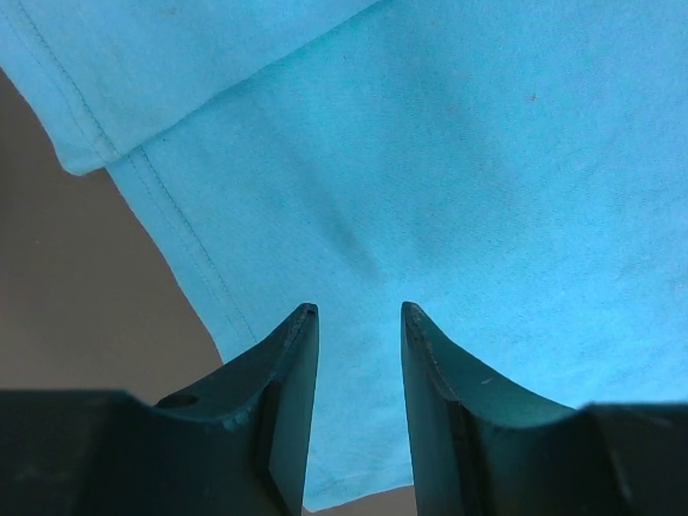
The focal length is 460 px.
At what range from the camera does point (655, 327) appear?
0.164 metres

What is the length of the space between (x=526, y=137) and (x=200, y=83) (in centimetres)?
11.0

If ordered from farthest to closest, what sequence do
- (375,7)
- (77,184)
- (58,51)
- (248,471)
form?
(77,184) → (58,51) → (375,7) → (248,471)

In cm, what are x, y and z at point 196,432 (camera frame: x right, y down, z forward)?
(-1.4, 1.7, 4.6)

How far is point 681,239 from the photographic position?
15.0cm

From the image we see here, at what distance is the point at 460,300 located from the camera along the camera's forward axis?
17.3 centimetres

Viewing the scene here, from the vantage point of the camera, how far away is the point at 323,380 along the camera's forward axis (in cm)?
19.9

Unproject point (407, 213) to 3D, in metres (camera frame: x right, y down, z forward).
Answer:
(0.022, -0.016, 0.163)

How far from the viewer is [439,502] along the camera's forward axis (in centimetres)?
6.9

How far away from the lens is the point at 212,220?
0.177 metres

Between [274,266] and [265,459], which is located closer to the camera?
[265,459]

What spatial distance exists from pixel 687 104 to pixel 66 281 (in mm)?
238

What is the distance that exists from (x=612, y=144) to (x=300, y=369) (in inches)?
4.66

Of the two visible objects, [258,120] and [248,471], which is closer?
[248,471]

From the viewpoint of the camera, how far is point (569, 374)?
0.178 m

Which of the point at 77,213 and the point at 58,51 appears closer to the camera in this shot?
the point at 58,51

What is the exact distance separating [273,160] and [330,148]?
21mm

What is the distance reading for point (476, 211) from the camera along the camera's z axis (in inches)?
6.24

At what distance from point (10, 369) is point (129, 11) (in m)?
0.182

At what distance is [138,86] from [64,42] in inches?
1.13

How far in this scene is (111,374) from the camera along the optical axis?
218mm

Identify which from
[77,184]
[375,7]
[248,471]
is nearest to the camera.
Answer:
[248,471]

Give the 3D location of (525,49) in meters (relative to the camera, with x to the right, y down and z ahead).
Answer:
(0.054, -0.063, 0.136)
